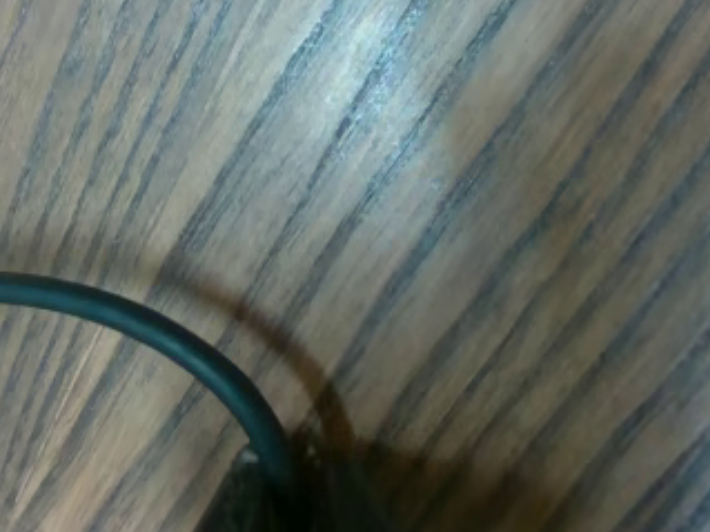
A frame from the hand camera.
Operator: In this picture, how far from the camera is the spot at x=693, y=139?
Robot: Looks like 8.1 cm.
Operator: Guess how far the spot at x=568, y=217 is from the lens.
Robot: Maybe 8.6 cm.
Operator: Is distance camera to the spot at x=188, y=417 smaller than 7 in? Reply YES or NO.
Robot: YES.
